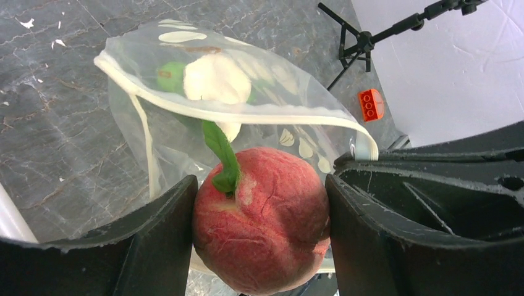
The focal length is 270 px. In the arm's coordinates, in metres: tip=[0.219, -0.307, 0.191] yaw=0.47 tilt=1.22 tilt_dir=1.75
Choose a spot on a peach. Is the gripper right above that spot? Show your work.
Peach: at (261, 229)
Spot straight below the gripper: (161, 197)
Offset right in the image ≈ -0.027 m (measured in the arm's xy plane; from this camera angle, the point appears right of the landing spot)
Offset up in the image ≈ -0.024 m
Image right, in the arm's axes = (cos(yaw), sin(yaw)) = (cos(0.47), sin(0.47)) = (0.892, 0.453)
Image up, in the arm's axes = (-sin(yaw), cos(yaw)) = (-0.453, 0.892)
Move = offset right × image right + offset up × image up = -0.027 × (0.892, 0.453) + (-0.024) × (-0.453, 0.892) = (-0.013, -0.034) m
Target = tip + move = (0.219, -0.307) + (-0.013, -0.034) = (0.206, -0.341) m
Distance to move = √((-0.013)² + (-0.034)²) = 0.036 m
Lined up (within 0.02 m)? 0.036 ≥ 0.02, so no
